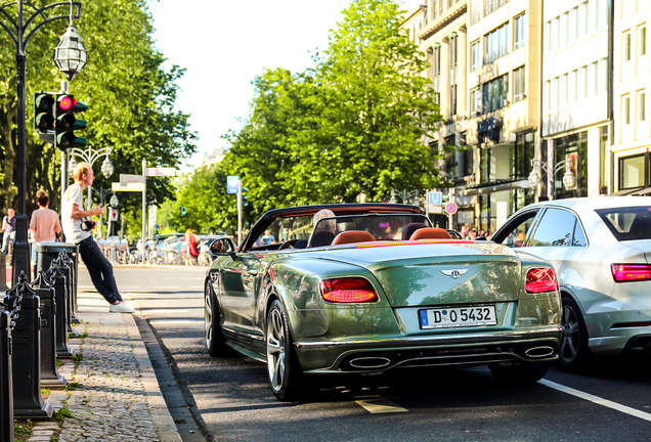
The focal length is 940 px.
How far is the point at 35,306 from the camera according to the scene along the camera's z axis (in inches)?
222

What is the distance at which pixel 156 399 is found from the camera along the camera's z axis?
6578 mm

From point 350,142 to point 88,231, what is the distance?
1260 inches

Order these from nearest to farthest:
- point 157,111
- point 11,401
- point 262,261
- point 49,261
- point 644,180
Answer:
1. point 11,401
2. point 262,261
3. point 49,261
4. point 644,180
5. point 157,111

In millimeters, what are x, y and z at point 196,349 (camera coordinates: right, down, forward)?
(-1389, 1378, 10086)

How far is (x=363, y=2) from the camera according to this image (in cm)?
4509

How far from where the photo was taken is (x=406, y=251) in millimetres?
6492

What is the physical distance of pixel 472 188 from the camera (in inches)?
2286

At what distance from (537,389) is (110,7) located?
27172 mm

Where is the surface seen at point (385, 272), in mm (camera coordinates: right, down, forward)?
(391, 338, 6141)

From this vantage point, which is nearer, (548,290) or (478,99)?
(548,290)

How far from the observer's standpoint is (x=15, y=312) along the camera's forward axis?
5531mm

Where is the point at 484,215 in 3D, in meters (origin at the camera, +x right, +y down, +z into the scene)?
(9.70, -0.34, 57.31)

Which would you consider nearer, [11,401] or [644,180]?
[11,401]

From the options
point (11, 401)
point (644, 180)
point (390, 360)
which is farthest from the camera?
point (644, 180)

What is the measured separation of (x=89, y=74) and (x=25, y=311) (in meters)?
29.0

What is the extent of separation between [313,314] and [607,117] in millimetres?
39068

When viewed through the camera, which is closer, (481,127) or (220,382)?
(220,382)

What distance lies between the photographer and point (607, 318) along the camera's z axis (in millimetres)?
7434

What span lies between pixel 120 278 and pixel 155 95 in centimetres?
2342

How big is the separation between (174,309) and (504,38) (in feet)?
137

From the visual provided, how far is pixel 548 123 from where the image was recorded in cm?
4869

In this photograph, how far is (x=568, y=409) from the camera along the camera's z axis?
6191 millimetres
